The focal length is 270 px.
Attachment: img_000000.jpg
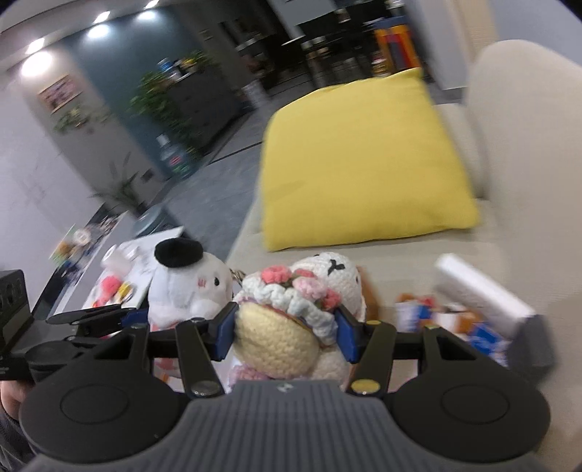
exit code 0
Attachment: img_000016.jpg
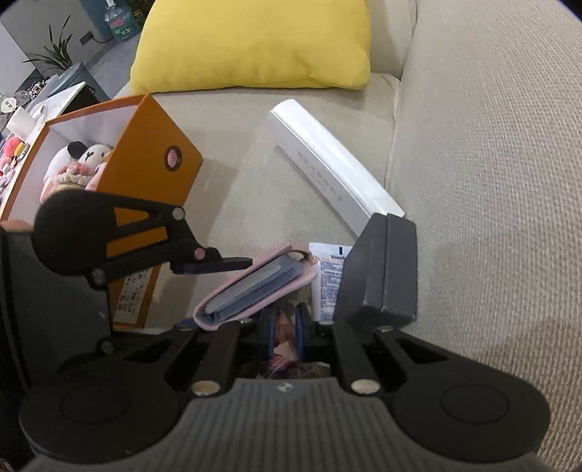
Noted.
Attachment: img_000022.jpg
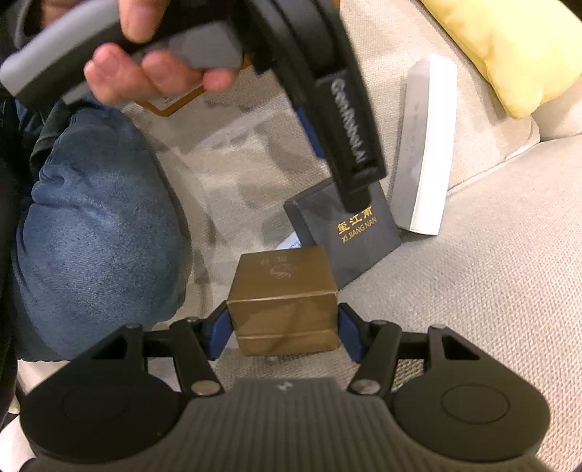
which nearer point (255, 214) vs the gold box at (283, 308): gold box at (283, 308)
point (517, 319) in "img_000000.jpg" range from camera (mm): 222
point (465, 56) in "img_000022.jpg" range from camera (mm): 230
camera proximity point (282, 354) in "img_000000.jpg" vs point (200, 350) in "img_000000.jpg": point (200, 350) in "img_000000.jpg"
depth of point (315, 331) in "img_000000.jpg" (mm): 120
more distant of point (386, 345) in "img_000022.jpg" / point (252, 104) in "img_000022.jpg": point (252, 104) in "img_000022.jpg"
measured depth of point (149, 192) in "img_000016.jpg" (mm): 213
